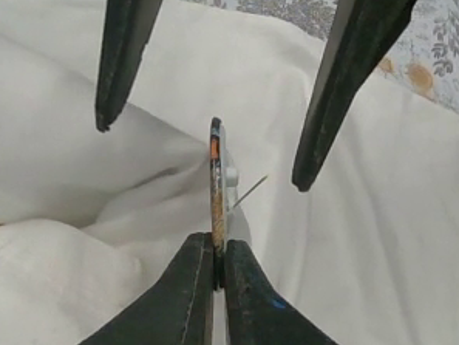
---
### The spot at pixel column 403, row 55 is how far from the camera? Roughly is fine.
57 cm

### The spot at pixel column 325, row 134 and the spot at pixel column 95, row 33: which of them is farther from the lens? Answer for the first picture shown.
the spot at pixel column 95, row 33

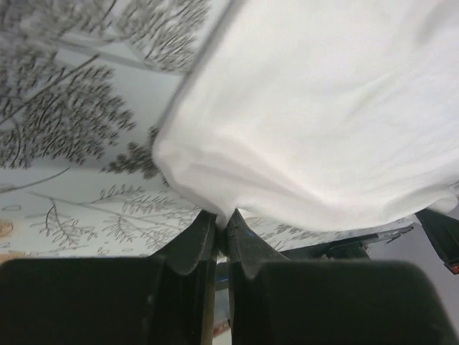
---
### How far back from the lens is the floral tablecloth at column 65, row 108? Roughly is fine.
10 cm

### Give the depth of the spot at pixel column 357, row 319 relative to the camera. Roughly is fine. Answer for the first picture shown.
40 cm

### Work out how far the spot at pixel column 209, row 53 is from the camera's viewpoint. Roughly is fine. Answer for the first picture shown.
48 cm

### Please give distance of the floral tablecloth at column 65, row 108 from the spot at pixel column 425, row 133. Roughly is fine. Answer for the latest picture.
26 cm

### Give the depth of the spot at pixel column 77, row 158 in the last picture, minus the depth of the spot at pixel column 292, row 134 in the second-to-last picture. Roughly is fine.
-35 cm

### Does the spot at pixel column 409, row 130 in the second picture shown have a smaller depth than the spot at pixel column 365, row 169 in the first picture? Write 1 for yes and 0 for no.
1

